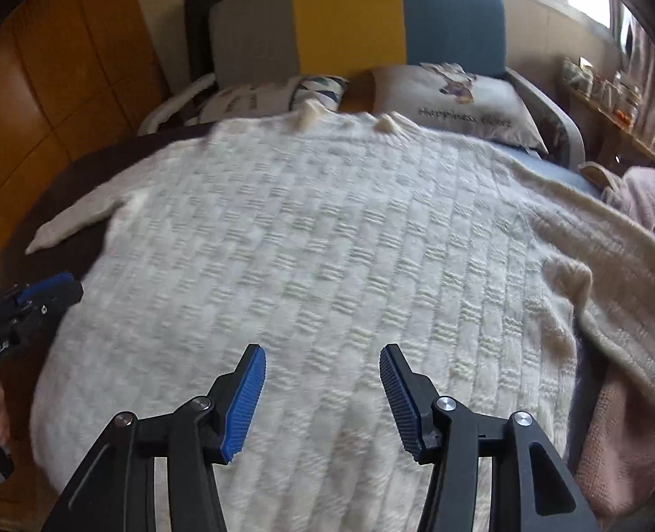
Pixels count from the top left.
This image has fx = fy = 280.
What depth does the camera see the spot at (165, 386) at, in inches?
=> 5.6 inches from the camera.
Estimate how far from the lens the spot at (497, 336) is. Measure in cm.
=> About 14.5 centimetres.
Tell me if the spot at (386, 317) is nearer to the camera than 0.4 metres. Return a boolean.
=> True
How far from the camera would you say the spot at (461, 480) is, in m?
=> It's 0.043 metres away.
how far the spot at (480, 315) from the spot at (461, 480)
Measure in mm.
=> About 132 millimetres apart.
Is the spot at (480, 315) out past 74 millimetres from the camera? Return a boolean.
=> True
